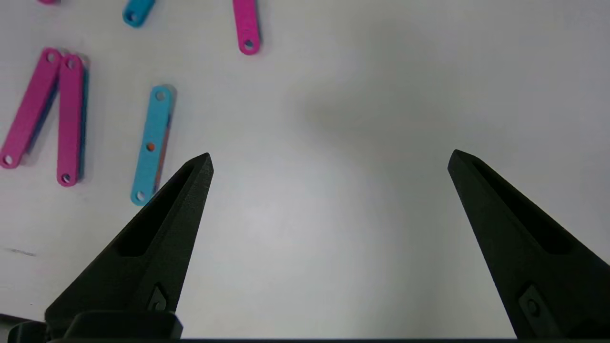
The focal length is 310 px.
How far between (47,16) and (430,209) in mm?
423

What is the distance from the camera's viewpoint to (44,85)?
29.9 cm

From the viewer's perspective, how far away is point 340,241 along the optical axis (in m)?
0.313

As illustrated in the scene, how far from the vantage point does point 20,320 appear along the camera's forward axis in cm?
39.0

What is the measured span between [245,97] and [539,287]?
277 mm

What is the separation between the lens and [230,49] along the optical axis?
301 mm

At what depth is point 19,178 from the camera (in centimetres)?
31.7

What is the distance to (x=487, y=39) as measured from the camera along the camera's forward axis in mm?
294

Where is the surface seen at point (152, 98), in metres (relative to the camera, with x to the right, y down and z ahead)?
(-0.147, -0.073, 0.293)

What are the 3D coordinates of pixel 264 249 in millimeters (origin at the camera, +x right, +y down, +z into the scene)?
(-44, 75, 316)

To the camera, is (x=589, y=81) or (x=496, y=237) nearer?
(x=496, y=237)

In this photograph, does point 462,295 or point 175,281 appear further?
point 462,295

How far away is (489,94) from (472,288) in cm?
19.5

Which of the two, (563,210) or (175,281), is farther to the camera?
(563,210)

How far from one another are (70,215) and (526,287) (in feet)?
1.267

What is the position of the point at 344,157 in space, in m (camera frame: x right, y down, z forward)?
(0.036, -0.018, 0.307)

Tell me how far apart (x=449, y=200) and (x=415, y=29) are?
169 mm

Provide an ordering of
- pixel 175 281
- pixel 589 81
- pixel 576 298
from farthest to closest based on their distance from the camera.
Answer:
pixel 589 81 > pixel 175 281 > pixel 576 298

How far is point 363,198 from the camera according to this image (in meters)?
0.309

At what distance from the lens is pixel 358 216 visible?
0.311 meters

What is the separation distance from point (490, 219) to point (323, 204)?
21.8cm

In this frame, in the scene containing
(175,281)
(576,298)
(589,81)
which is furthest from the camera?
(589,81)

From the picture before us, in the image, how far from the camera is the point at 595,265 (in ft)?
0.242
